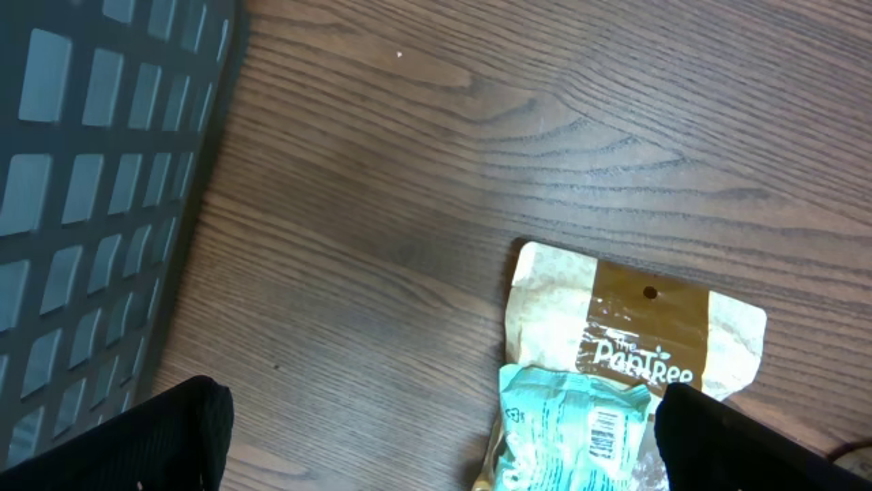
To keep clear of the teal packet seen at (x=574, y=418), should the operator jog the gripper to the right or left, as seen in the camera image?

left

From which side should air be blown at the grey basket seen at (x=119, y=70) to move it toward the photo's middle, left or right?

left

